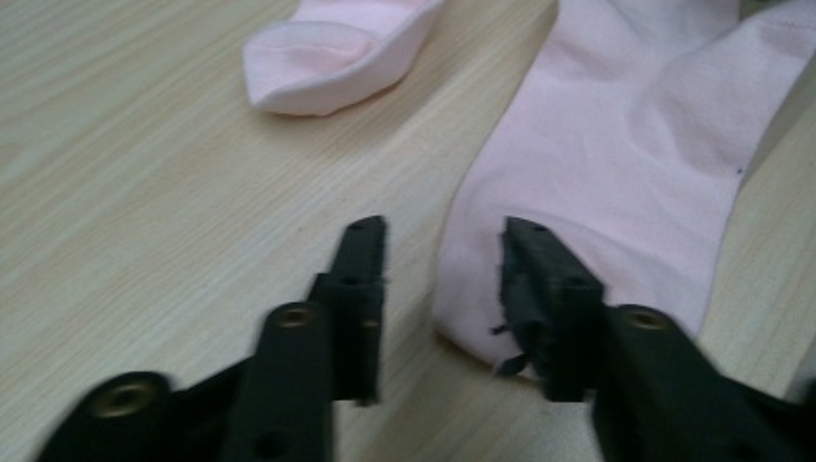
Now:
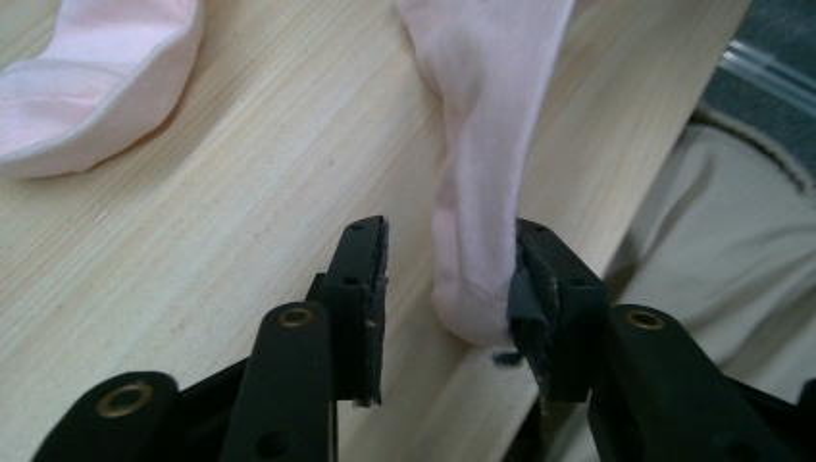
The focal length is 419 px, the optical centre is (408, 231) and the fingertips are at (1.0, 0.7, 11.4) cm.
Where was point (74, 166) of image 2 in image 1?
[322, 108]
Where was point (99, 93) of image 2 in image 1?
[354, 46]
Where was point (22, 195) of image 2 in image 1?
[268, 131]
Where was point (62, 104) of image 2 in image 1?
[322, 54]
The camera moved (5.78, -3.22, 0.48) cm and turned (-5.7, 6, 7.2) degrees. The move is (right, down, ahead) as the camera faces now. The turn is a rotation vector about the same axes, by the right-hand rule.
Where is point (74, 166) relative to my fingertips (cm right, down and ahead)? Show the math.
Match in image 1: (322, 108)
Lens distortion: small
Corrected for the turn = (322, 108) rotated by (5.7, -6, -7.2) degrees = (253, 72)
Parallax in x = 253 - 74 = 179 px
Pixels from centre = 253 - 408 = -155 px
Depth = (focal length · move right - pixels from centre · move ahead) / parallax = (419 · 5.78 - (-155) · 0.48) / 179 = (2421.82 - (-74.4)) / 179 = 2496.22 / 179 = 13.9 cm
Right of the camera = (x - centre x) · depth / focal length = (74 - 408) · 13.9 / 419 = -11.1 cm
Down from the camera = (y - centre y) · depth / focal length = (166 - 231) · 13.9 / 419 = -2.2 cm
Offset = (right, down, depth) - fingertips = (-11.1, -2.2, 13.9) - (1.0, 0.7, 11.4) = (-12.1, -2.9, 2.5) cm
Would closing now pinch that exact spot? no
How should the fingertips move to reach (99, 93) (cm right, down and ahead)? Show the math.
Match in image 1: (354, 46)
Lens distortion: small
Corrected for the turn = (354, 46) rotated by (5.7, -6, -7.2) degrees = (277, 1)
Parallax in x = 277 - 99 = 178 px
Pixels from centre = 277 - 408 = -131 px
Depth = (focal length · move right - pixels from centre · move ahead) / parallax = (419 · 5.78 - (-131) · 0.48) / 178 = (2421.82 - (-62.88)) / 178 = 2484.7 / 178 = 14.0 cm
Right of the camera ≈ -10.5 cm
Down from the camera ≈ -4.6 cm
Offset = (right, down, depth) - fingertips = (-10.5, -4.6, 14.0) - (1.0, 0.7, 11.4) = (-11.5, -5.3, 2.6) cm
Would closing now pinch that exact spot? no
